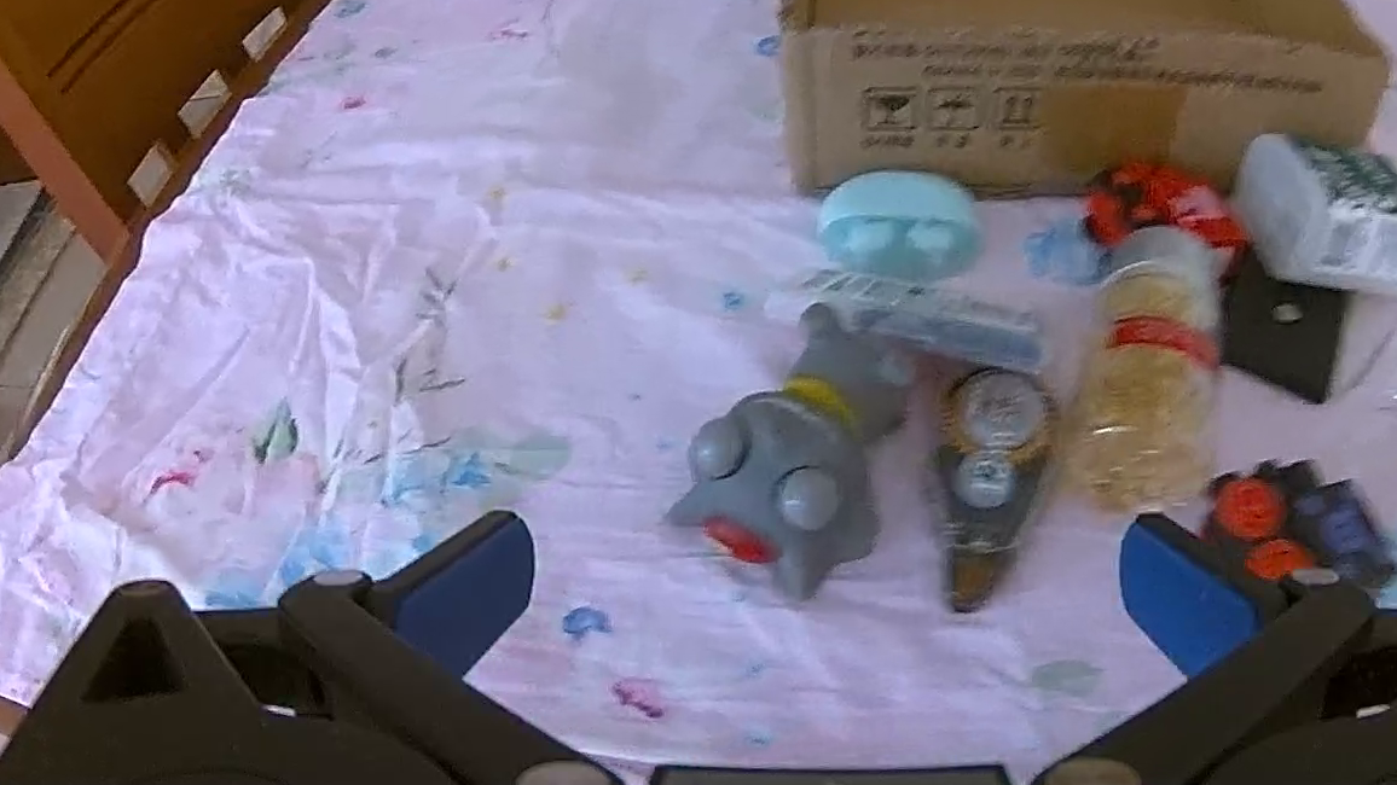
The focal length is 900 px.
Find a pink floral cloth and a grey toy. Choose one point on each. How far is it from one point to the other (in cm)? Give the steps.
Pink floral cloth: at (486, 251), depth ≈ 33.8 cm
Grey toy: at (781, 490), depth ≈ 23.3 cm
Difference across the image ≈ 14.2 cm
Depth difference = 33.8 − 23.3 = 10.5 cm
Total distance = √(difference across the image² + depth difference²) = √(14.2² + 10.5²) = 17.7 cm
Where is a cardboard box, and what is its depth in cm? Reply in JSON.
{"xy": [1070, 50], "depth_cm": 31.2}
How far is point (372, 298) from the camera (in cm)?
31.9
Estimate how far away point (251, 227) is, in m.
0.350
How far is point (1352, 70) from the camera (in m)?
0.311
